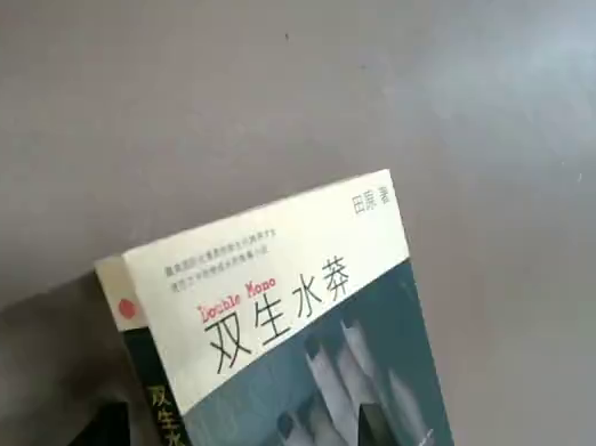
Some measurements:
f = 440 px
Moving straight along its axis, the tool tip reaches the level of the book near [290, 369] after 0.5 inches.
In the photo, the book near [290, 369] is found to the right of the gripper.
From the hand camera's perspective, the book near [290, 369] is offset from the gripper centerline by 0.5 inches up.
